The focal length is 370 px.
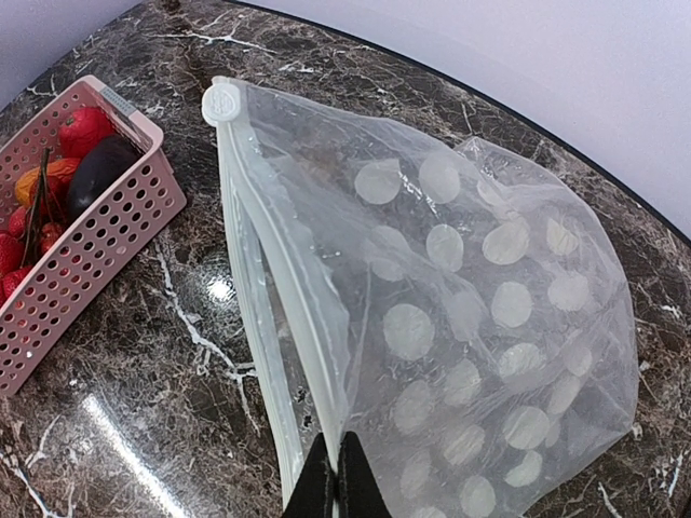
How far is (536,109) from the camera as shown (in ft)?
1.161

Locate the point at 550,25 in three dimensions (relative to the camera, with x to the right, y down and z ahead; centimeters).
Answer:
(21.0, -23.0, 27.0)

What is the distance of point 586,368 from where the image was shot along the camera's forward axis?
0.770ft

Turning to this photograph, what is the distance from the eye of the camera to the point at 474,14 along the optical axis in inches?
12.55

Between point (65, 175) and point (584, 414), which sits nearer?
point (584, 414)

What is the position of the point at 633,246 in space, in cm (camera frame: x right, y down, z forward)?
(29.0, -1.3, 27.9)

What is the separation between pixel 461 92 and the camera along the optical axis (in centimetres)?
37.0

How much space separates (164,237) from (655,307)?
18.09 inches

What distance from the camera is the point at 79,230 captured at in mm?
230

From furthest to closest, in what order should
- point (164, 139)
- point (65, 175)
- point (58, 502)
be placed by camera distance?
point (164, 139)
point (65, 175)
point (58, 502)

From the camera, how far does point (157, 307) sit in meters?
0.281

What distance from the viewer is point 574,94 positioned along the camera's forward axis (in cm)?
30.5

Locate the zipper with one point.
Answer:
(246,239)

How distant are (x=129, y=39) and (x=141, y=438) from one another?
0.614m

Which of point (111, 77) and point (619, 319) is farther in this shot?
point (111, 77)

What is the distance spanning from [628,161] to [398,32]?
31.6 cm

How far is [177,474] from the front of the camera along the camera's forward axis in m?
0.223

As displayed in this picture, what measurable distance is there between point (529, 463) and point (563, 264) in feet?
0.516
